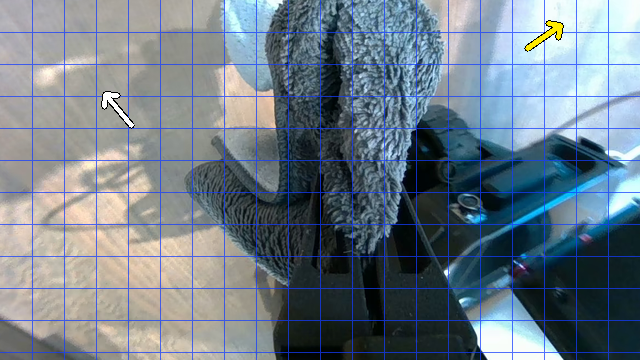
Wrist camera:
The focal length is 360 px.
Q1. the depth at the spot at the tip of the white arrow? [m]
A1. 0.340 metres

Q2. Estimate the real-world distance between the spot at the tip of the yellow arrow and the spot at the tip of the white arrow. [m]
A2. 0.678 metres

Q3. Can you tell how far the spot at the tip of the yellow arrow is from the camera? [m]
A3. 0.591 metres

